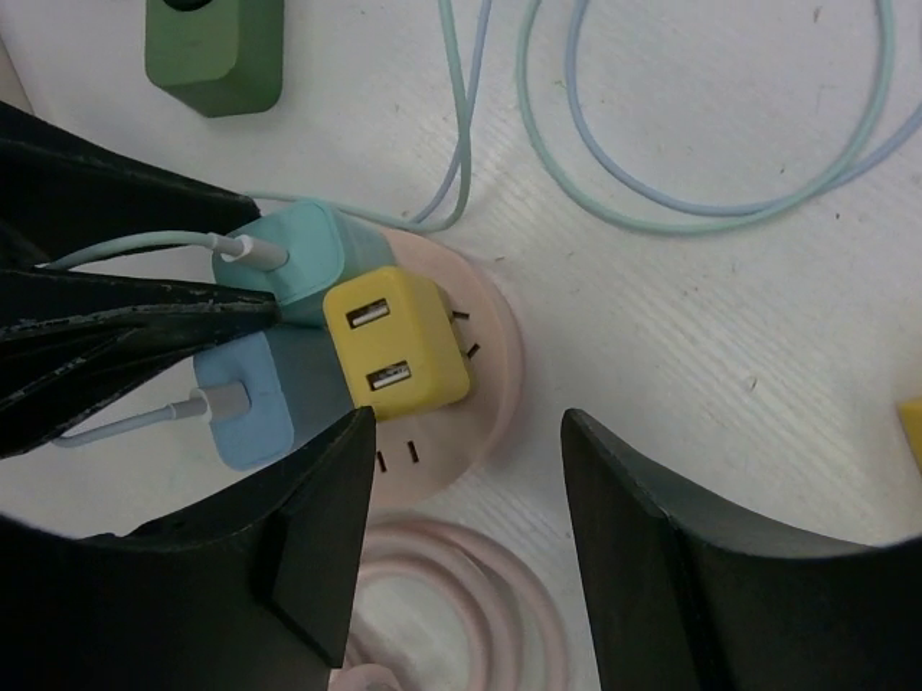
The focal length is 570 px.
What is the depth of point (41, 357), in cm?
12.7
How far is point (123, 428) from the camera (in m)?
0.152
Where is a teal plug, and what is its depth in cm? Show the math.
Pixel: (332, 248)
Endpoints: (280, 302), (333, 208)
Size in pixels = √((333 - 280)² + (302 - 208)²) = 108 px
Real size ≈ 3.1 cm
Distance = focal length · real size / size in pixels = 570 · 3.1 / 108 = 16.4 cm
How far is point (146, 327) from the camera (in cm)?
13.6
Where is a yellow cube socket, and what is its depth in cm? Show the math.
Pixel: (389, 317)
Endpoints: (372, 271), (419, 411)
Size in pixels = √((419 - 372)² + (411 - 271)²) = 148 px
Real size ≈ 4.0 cm
Distance = focal length · real size / size in pixels = 570 · 4.0 / 148 = 15.4 cm
